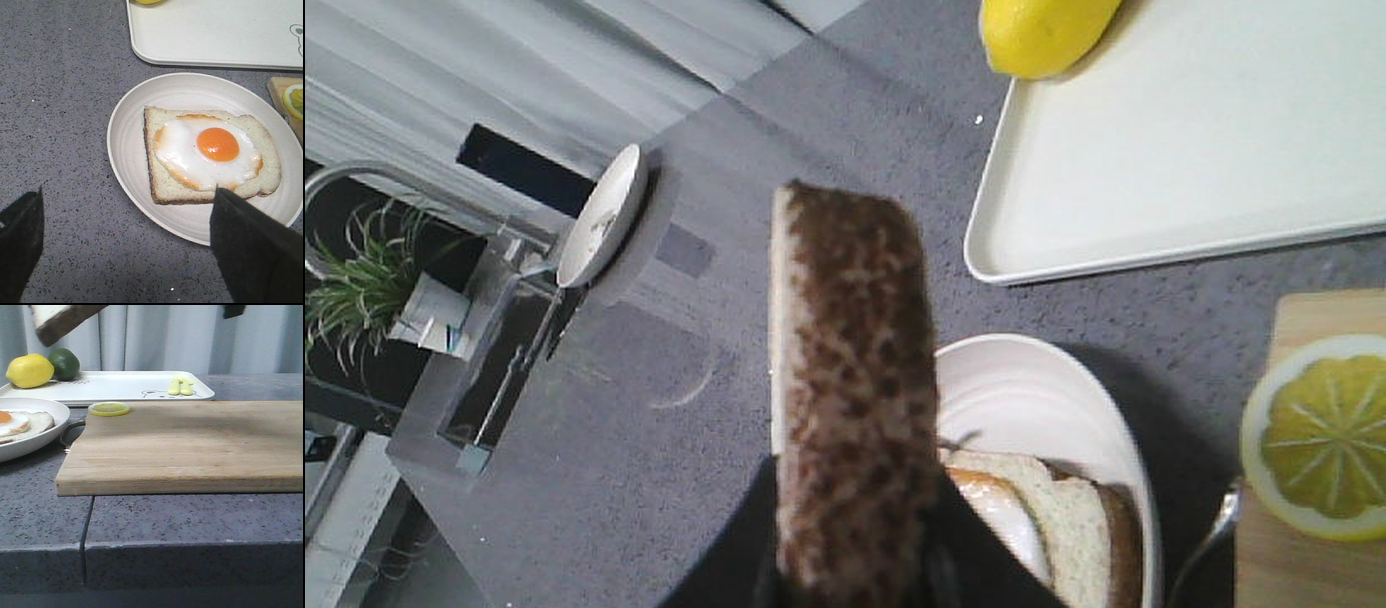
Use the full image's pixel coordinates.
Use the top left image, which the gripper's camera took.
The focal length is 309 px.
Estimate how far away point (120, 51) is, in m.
0.406
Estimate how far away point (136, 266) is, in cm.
25.7
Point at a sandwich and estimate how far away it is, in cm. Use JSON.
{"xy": [207, 151], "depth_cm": 29.9}
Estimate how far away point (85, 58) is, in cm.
39.1
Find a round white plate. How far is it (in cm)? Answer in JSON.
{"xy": [132, 164], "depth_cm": 30.7}
